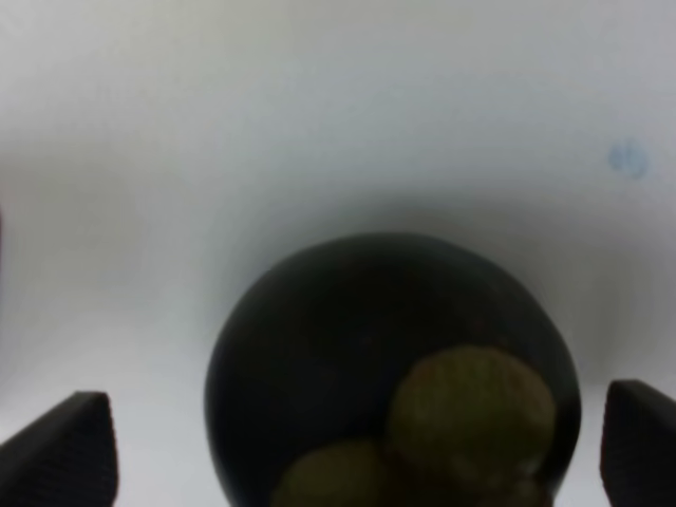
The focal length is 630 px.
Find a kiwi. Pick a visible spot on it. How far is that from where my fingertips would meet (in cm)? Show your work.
Where the fingertips would meet: pixel (361, 422), depth ≈ 12.0 cm
Kiwi: pixel (472, 414), depth ≈ 8.4 cm
Ahead = object depth - fingertip depth = 8.4 - 12.0 = -3.6 cm
Right of the fingertips ≈ 1.3 cm
Down from the fingertips ≈ -1.0 cm
Total distance = √(ahead² + right² + down²) = √((-3.6)² + 1.3² + (-1.0)²) = 4.0 cm
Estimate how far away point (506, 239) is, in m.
0.13
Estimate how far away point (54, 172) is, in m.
0.14
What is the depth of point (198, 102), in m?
0.13
